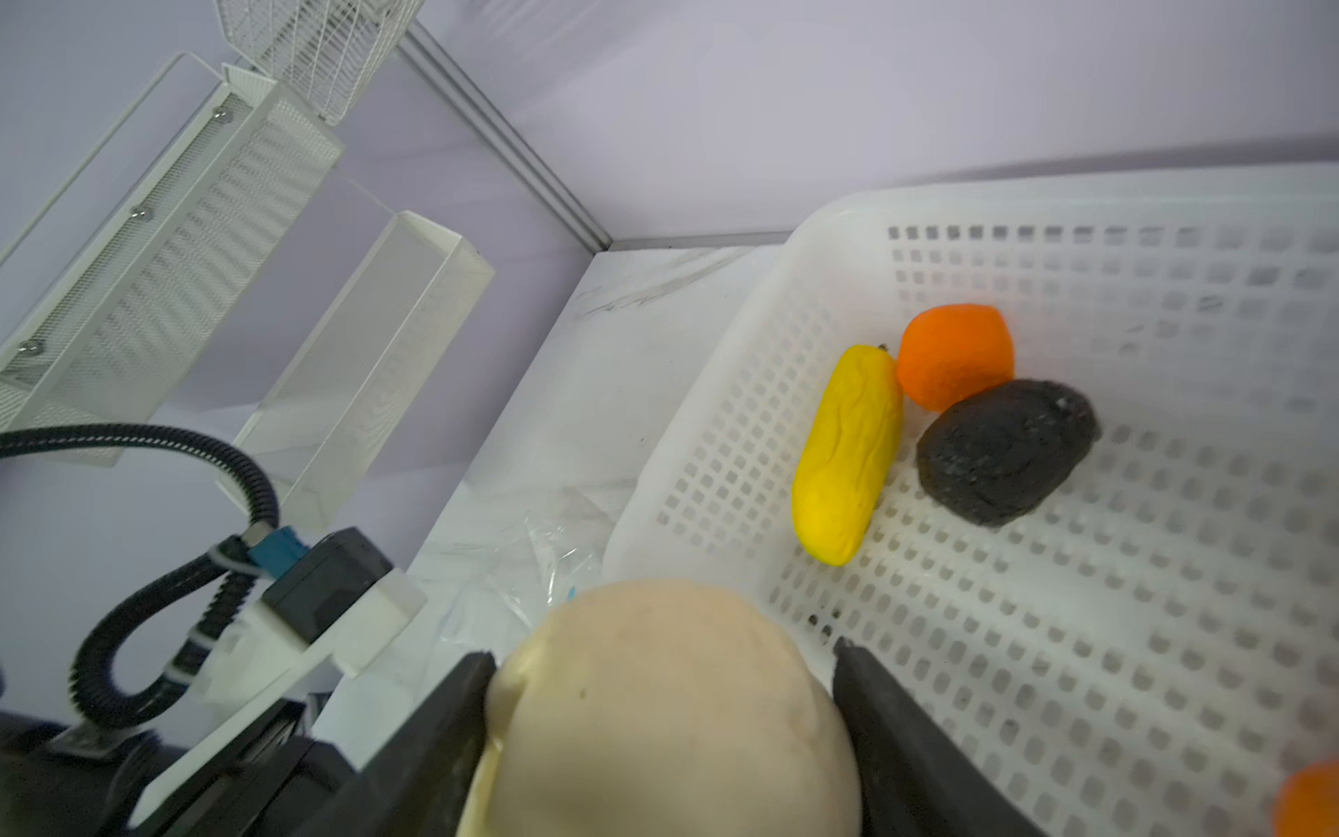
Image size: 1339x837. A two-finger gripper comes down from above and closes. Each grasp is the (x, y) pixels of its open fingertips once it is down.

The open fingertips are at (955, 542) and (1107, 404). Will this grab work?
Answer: Yes

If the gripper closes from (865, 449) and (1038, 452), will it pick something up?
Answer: No

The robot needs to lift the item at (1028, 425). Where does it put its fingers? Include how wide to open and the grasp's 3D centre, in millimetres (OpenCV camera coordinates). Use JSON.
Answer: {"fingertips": [[930, 414], [1090, 514]], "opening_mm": 80, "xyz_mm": [165, 24, 230]}

